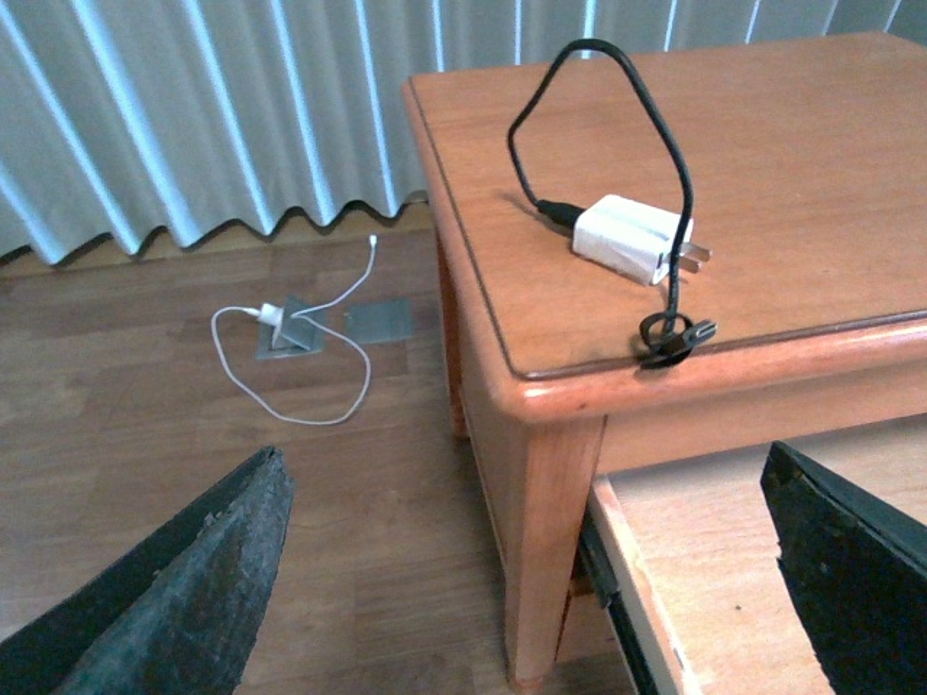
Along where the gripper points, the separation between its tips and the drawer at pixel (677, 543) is 202 mm.
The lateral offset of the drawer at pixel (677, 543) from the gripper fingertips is 139 mm to the right.
